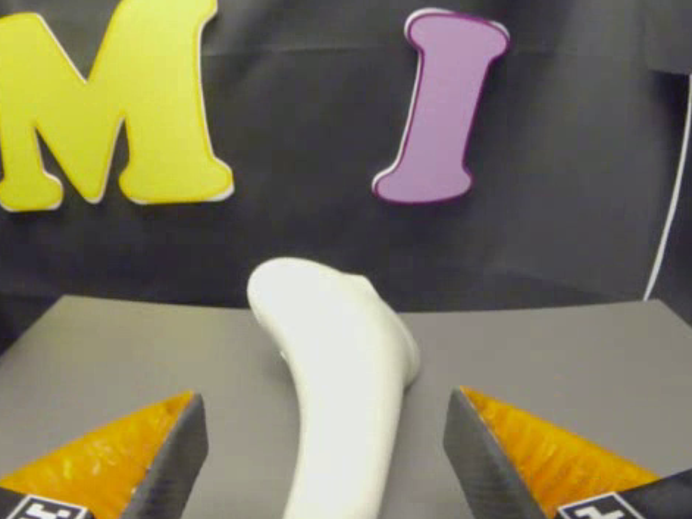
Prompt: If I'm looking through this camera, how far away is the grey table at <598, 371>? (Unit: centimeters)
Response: 29.6 cm

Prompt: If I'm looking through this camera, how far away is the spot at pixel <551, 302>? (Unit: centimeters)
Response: 71.9 cm

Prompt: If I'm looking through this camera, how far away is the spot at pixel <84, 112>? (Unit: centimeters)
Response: 49.6 cm

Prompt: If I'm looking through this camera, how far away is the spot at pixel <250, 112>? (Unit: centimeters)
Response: 54.0 cm

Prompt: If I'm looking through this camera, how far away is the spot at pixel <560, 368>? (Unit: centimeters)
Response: 30.3 cm

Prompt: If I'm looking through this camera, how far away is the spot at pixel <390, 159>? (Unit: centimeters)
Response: 61.2 cm

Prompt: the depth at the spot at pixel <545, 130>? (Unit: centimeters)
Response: 60.4 cm

